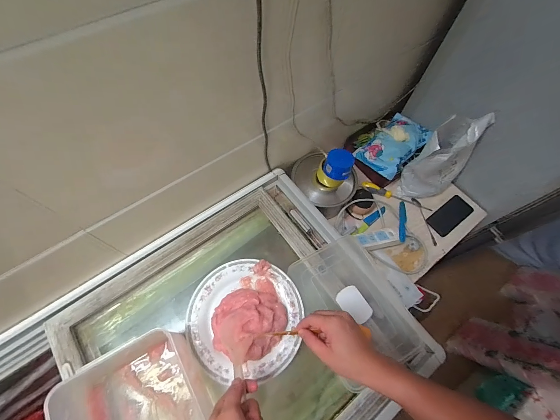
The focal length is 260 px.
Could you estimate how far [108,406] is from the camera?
19.89 inches

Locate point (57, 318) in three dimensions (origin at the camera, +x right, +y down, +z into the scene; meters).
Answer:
(-0.486, 0.236, 0.572)

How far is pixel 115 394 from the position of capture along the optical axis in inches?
20.24

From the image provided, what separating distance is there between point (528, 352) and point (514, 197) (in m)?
0.701

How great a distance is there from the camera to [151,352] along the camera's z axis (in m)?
0.543

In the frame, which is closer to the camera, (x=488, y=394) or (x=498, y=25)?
(x=498, y=25)

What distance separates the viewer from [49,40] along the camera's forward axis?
28.2 centimetres

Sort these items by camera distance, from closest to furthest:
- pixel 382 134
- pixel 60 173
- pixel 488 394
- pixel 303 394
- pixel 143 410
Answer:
1. pixel 60 173
2. pixel 143 410
3. pixel 303 394
4. pixel 382 134
5. pixel 488 394

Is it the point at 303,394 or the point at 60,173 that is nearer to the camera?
the point at 60,173

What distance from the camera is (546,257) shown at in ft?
4.530

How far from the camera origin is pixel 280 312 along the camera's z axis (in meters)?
0.566

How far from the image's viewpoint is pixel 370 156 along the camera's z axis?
0.869m

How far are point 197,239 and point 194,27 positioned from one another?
0.449m

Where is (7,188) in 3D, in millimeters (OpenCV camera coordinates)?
(-371, -29, 357)

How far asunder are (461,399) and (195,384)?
414mm

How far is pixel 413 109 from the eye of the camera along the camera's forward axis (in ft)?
3.208

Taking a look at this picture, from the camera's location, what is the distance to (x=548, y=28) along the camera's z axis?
51.2cm

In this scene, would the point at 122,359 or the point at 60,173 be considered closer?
the point at 60,173

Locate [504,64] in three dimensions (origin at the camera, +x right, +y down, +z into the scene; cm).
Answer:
(55.0, -35.8, 64.5)

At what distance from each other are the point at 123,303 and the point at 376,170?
79.2 cm

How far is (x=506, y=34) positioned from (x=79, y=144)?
3.079 ft

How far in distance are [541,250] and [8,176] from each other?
2036 mm

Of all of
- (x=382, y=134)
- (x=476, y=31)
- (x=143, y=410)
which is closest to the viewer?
(x=143, y=410)
